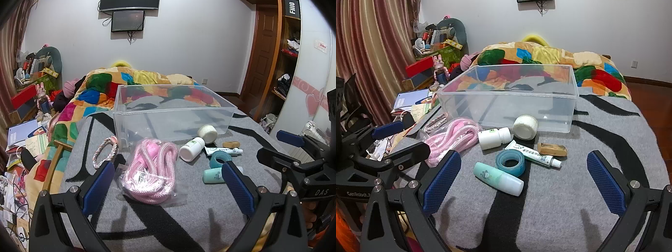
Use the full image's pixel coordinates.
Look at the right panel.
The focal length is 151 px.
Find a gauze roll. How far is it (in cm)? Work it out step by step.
Location: (525, 127)
Endpoints: (513, 123), (537, 131)
Span in the image = √((537 − 513)² + (131 − 123)²) = 25 px
Physical span ≈ 3.8 cm
Depth = focal length × physical span ÷ span in the image = 151 × 3.8 ÷ 25 = 23.0 cm
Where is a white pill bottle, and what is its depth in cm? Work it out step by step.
Location: (494, 137)
Endpoints: (479, 141), (511, 134)
Span in the image = √((511 − 479)² + (141 − 134)²) = 33 px
Physical span ≈ 5.1 cm
Depth = focal length × physical span ÷ span in the image = 151 × 5.1 ÷ 33 = 23.3 cm
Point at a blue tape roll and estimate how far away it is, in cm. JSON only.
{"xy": [511, 162], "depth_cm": 20.8}
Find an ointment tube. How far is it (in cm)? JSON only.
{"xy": [535, 154], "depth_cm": 20.1}
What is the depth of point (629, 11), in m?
1.116
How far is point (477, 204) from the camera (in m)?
0.151
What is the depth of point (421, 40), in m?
1.576
